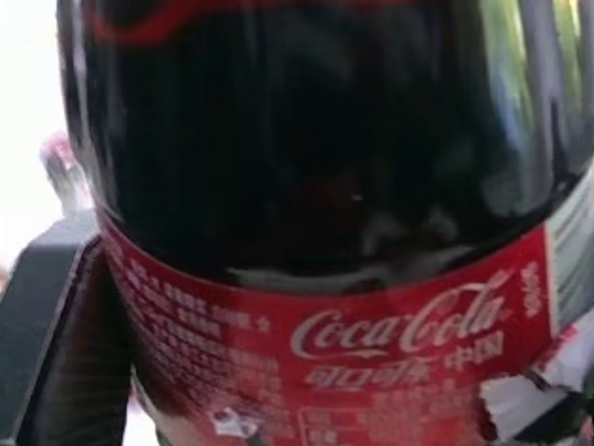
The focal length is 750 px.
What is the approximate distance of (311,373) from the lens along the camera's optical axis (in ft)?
0.20

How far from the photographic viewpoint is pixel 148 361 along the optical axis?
0.233ft

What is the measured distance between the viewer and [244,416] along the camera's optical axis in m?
0.07

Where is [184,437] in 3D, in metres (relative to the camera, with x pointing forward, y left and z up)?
(0.072, 0.011, -0.021)

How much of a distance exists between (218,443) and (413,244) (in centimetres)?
2.8

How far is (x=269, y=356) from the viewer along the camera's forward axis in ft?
0.20

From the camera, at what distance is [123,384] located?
77 millimetres

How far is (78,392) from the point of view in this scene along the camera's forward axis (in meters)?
0.07

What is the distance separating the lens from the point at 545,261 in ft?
0.21

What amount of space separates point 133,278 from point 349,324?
0.064ft

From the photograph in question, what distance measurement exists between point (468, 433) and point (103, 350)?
3.4 cm

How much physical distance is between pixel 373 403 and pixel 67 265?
0.03 metres

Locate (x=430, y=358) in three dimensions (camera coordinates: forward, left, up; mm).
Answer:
(62, -11, -11)

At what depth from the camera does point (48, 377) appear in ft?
0.20

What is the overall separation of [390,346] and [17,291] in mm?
36

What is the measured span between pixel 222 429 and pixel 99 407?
12mm

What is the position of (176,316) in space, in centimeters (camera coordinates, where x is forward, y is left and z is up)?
(6.3, 1.0, -0.8)

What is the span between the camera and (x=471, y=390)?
0.213 feet
